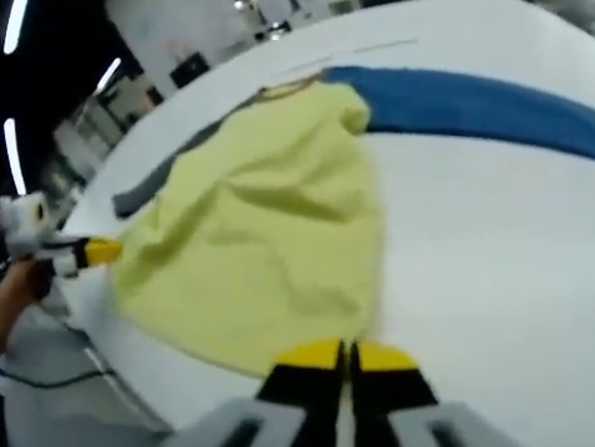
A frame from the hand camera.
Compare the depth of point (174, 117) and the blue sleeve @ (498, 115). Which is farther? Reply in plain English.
The more distant is point (174, 117).
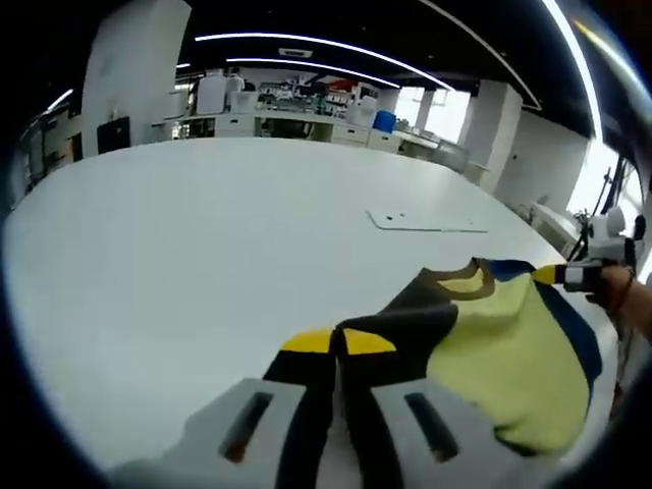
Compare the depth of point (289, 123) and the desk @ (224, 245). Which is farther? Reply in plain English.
The more distant is point (289, 123).
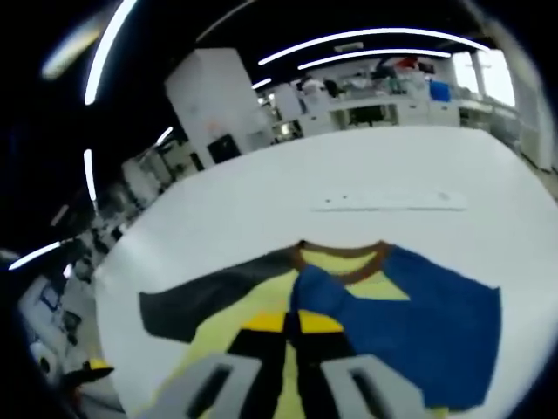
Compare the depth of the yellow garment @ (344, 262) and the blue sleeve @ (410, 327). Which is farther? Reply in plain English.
The more distant is the yellow garment.
